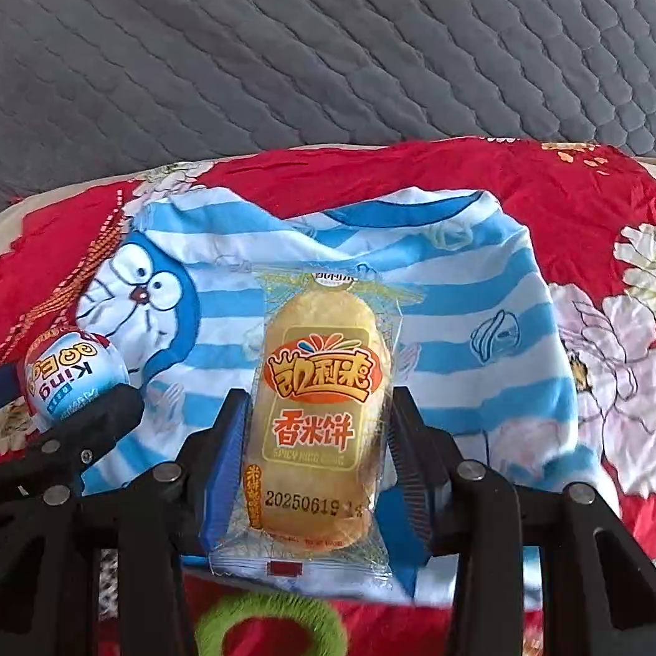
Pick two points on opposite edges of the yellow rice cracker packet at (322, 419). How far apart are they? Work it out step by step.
True size ≈ 3.9 cm
Edges: (250, 415), (385, 423)
Apparent size = √((385 - 250)² + (423 - 415)²) = 135 px
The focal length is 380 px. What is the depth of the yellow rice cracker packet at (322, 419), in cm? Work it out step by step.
Distance from the camera = focal length · true size / apparent size = 380 · 3.9 / 135 = 11.0 cm
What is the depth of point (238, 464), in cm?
9.4
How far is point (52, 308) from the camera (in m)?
0.292
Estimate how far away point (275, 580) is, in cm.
12.5
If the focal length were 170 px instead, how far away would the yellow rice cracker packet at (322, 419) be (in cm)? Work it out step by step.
Distance from the camera = focal length · true size / apparent size = 170 · 3.9 / 135 = 4.9 cm
